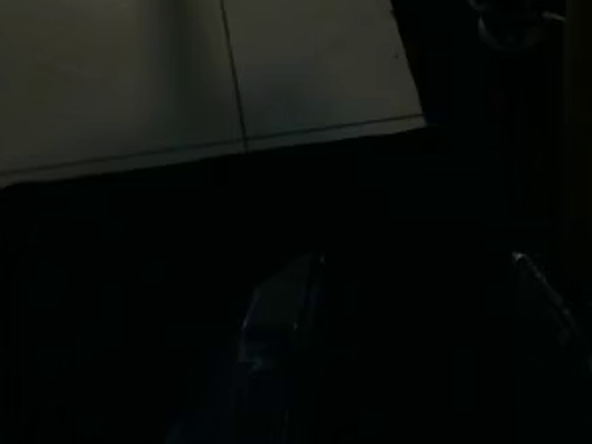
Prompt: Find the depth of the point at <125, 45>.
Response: 94.0 cm.

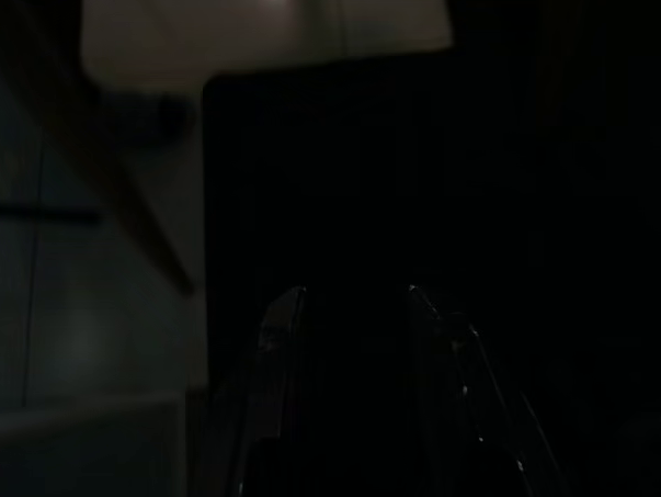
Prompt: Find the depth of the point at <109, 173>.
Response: 45.3 cm.

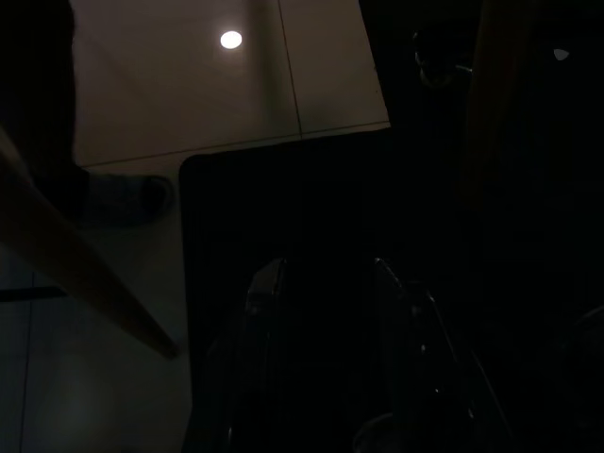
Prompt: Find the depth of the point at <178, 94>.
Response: 89.8 cm.

